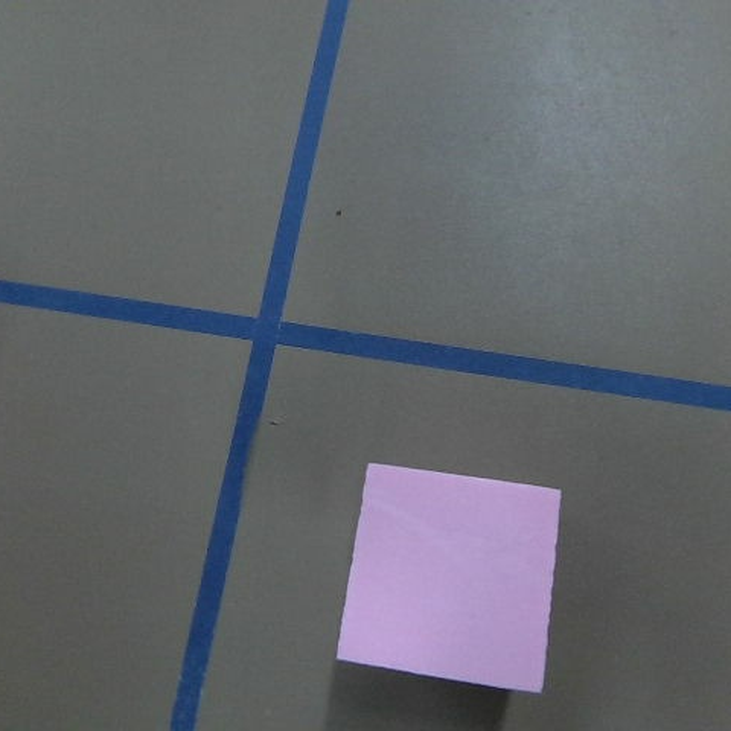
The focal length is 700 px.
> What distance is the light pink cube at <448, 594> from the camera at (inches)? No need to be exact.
9 inches.
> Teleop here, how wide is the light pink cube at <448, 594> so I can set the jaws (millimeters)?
Maybe 62 millimeters.
